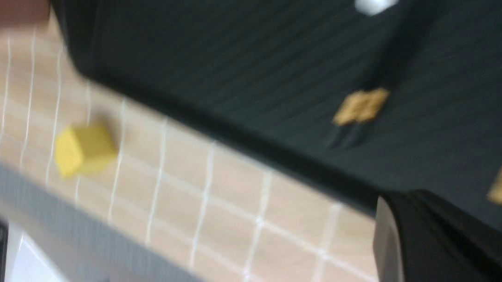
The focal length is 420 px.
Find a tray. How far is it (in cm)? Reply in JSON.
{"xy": [257, 41], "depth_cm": 29.4}
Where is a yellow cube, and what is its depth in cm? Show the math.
Location: (82, 149)
Opposite edges: (55, 154), (112, 142)
Apparent size = sqrt((112 - 55)**2 + (154 - 142)**2) = 58 px
Real size ~ 5.2 cm
Distance = focal length * real size / apparent size = 420 * 5.2 / 58 = 37.7 cm
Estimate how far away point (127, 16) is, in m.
0.37
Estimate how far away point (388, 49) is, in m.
0.24
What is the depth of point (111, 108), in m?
0.39
